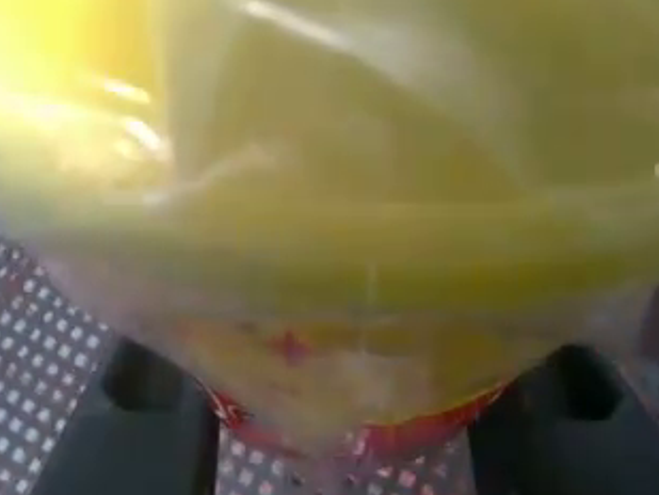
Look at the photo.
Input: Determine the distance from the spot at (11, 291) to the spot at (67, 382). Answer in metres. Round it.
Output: ~0.07 metres
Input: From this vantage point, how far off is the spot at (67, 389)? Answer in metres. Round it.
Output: ~0.34 metres
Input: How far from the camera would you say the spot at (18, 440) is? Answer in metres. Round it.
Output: ~0.33 metres
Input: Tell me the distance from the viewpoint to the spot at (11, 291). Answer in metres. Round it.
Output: ~0.37 metres
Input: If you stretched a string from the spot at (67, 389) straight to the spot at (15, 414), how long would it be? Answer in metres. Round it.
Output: ~0.03 metres
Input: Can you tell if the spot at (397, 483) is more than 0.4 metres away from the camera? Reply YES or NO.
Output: NO
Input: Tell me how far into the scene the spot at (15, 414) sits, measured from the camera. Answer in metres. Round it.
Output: ~0.34 metres
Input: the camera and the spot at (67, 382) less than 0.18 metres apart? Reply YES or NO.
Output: NO
